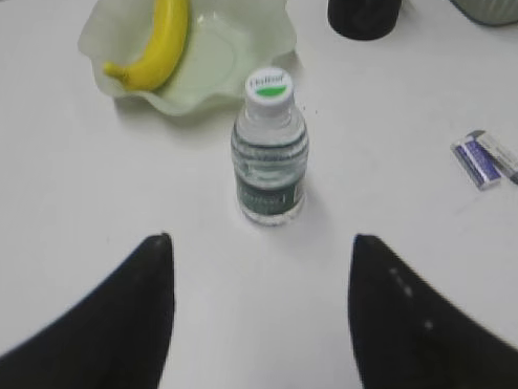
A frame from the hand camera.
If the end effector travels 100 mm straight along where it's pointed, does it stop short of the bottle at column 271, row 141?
Yes.
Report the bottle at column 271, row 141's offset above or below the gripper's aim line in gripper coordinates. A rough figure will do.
5 cm down.
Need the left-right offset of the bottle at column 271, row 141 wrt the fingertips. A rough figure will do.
1 cm to the right.
